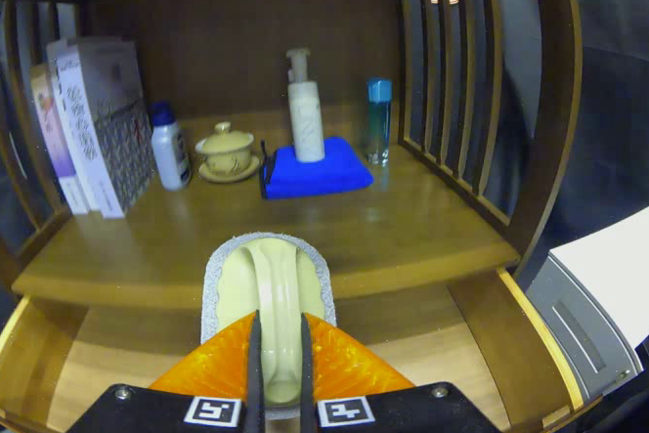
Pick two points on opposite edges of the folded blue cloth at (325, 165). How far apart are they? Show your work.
True span ≈ 13.1 cm
Edge pixels: (265, 173), (360, 161)
Apparent span = √((360 − 265)² + (173 − 161)²) = 96 px
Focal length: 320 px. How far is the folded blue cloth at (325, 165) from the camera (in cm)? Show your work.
Distance from the camera = focal length × true span / apparent span = 320 × 13.1 / 96 = 43.7 cm
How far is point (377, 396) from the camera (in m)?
0.063
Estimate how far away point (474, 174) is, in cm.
32.7
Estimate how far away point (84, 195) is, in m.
0.386
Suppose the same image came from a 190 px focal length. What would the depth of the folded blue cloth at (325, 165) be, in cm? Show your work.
Distance from the camera = focal length × true span / apparent span = 190 × 13.1 / 96 = 25.9 cm
